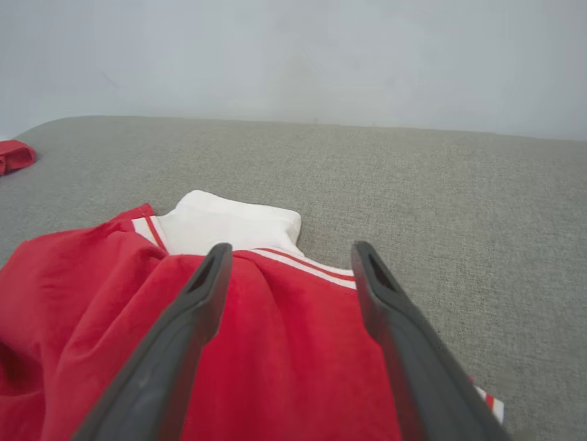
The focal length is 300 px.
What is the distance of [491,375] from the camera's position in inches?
5.66

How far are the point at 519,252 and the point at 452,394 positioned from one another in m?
0.176

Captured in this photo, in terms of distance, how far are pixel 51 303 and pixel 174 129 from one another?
273 mm

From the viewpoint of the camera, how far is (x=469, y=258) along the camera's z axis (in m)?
0.190

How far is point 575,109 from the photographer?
14.76 inches

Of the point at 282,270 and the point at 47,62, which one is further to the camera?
the point at 47,62

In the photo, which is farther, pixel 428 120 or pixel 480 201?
pixel 428 120

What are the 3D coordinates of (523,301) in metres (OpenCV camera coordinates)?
(0.132, 0.046, 0.167)

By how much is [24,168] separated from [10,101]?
22.68 inches

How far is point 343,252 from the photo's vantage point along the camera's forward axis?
20.4 cm

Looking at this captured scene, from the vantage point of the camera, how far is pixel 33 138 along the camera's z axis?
428 mm

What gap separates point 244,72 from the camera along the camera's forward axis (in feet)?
1.594

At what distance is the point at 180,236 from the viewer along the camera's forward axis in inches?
8.69

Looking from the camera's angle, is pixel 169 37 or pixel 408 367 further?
pixel 169 37

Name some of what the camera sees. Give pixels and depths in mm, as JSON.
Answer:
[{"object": "shirt", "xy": [32, 319], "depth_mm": 153}]

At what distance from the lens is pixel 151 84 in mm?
556

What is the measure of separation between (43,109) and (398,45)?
79.6cm

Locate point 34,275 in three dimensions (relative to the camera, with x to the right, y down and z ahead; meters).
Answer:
(-0.149, 0.032, 0.171)
